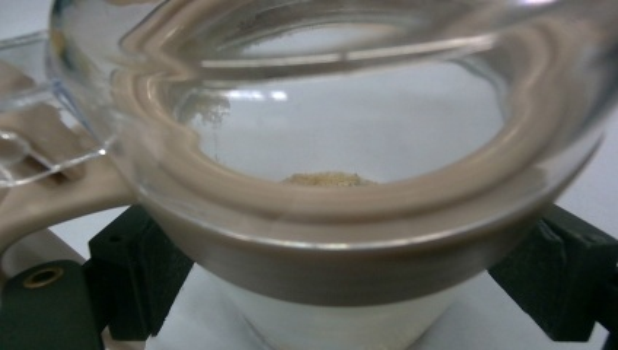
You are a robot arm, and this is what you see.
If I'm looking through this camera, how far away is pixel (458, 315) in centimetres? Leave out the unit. 10.5
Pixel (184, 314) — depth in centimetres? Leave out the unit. 11.9
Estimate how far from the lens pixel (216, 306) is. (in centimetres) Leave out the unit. 11.9
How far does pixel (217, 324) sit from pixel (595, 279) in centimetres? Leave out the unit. 11.0
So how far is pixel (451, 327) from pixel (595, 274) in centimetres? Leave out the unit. 4.9
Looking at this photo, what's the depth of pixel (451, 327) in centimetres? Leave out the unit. 10.3
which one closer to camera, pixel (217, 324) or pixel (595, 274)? pixel (595, 274)
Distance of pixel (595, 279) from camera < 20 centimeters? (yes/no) yes
